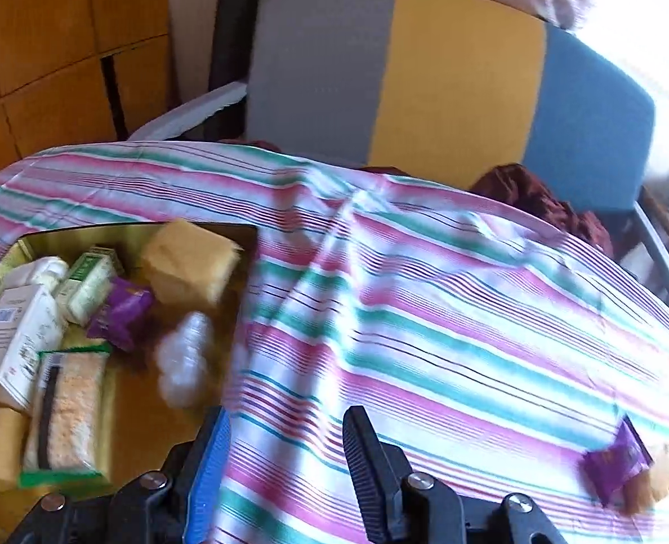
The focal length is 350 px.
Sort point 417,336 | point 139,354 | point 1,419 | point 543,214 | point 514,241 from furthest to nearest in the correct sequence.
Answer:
1. point 543,214
2. point 514,241
3. point 417,336
4. point 139,354
5. point 1,419

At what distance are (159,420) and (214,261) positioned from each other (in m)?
0.113

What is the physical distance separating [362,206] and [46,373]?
346 mm

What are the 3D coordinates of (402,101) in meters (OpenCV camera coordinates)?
(0.180, -0.428, 0.781)

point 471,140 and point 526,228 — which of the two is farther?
point 471,140

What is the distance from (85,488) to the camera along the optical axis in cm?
14.2

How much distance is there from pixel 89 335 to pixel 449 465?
28.6 cm

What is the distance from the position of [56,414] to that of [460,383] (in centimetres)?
28.8

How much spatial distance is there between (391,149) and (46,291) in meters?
0.817

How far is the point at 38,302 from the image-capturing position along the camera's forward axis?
19.8 centimetres

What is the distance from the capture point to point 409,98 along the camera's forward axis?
773 millimetres

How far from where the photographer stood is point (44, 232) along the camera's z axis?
0.261 m

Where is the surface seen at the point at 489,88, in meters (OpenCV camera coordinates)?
(0.384, -0.449, 0.693)

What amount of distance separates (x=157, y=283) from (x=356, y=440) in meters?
0.182

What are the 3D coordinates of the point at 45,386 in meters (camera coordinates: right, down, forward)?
(-0.193, 0.071, 0.163)

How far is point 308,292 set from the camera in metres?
0.278

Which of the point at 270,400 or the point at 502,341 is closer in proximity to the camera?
the point at 270,400

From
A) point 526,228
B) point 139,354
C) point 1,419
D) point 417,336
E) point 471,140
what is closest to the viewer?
point 1,419

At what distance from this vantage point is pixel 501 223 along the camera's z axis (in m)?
0.392

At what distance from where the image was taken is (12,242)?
1.046ft

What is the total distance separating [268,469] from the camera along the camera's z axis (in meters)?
0.180

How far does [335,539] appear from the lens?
0.503 ft
